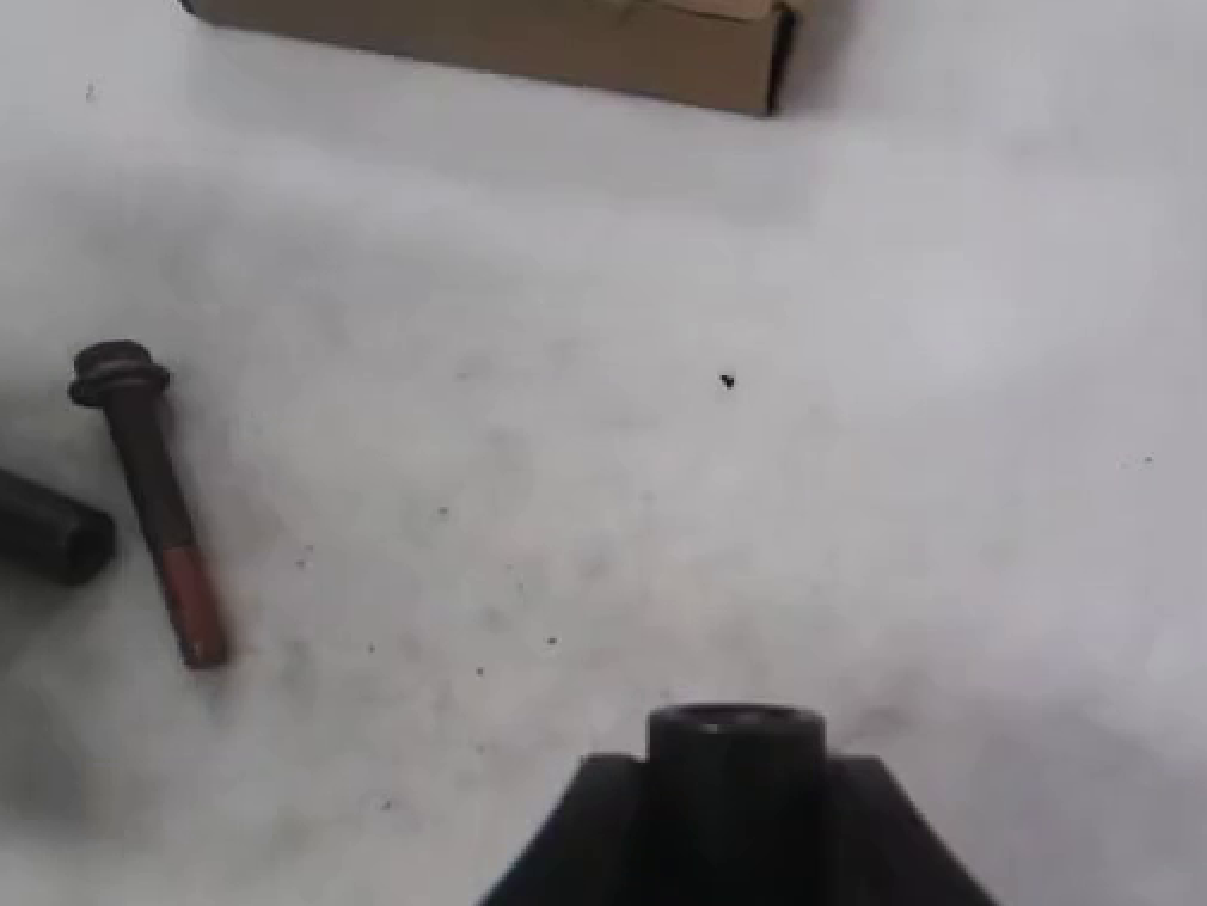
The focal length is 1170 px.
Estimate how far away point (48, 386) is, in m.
0.28
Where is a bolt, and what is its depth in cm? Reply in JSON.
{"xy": [123, 381], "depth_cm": 26.4}
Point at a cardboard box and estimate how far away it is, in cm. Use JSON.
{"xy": [701, 51], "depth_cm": 26.9}
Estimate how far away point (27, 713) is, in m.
0.26
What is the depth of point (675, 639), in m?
0.27
